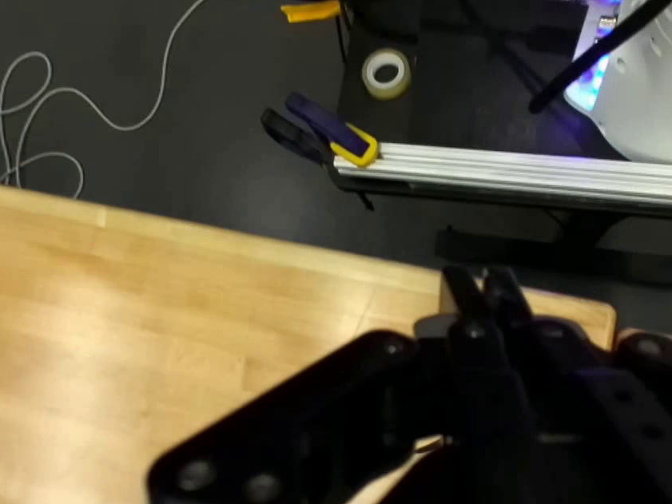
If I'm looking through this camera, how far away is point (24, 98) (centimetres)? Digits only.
181.0
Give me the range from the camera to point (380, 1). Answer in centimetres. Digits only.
57.6
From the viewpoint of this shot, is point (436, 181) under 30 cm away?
No.
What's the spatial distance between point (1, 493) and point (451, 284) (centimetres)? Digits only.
50.6
